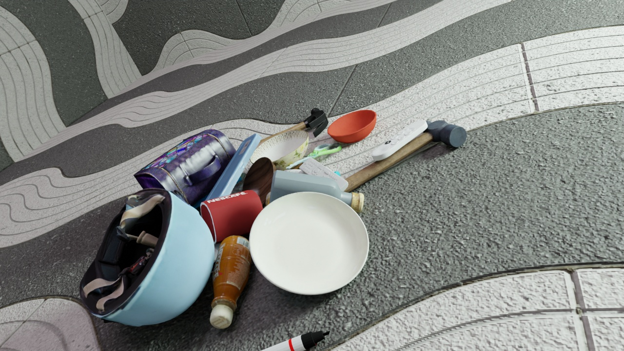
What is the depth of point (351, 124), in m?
1.037
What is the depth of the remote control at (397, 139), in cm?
87.2
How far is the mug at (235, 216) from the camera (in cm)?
85.9
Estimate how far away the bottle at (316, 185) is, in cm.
78.5
